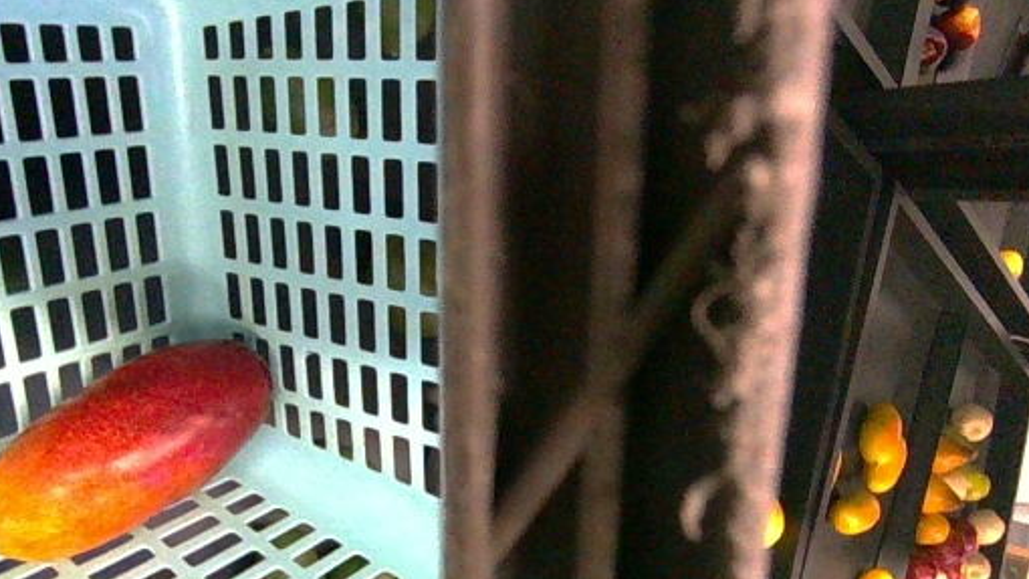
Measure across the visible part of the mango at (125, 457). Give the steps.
Actual size ≈ 5.0 cm
Opposite edges: (83, 392), (159, 511)
Apparent size = √((159 − 83)² + (511 − 392)²) = 141 px
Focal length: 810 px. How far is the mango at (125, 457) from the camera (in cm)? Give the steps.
Depth = focal length × actual size ÷ apparent size = 810 × 5.0 ÷ 141 = 28.7 cm
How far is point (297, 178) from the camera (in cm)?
29.4
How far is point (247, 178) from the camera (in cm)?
31.1
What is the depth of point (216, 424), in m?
0.297
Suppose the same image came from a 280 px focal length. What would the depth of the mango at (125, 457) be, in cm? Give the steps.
Depth = focal length × actual size ÷ apparent size = 280 × 5.0 ÷ 141 = 9.9 cm
